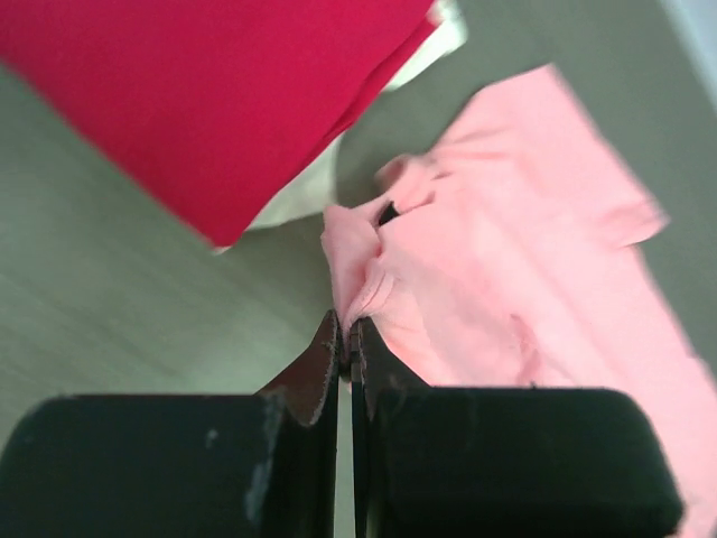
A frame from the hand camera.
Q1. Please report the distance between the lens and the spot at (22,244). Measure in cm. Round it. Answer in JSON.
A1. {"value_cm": 23}

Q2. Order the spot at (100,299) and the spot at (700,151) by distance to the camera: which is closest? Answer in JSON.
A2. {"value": "spot at (100,299)"}

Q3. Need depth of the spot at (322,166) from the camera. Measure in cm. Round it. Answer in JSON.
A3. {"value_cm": 28}

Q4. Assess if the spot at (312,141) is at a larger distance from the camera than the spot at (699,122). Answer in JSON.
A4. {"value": false}

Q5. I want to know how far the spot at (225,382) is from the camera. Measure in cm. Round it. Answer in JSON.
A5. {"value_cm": 27}

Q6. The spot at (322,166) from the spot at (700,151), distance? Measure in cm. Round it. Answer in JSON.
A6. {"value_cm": 44}

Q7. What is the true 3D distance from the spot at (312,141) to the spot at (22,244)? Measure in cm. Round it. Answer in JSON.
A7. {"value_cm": 16}

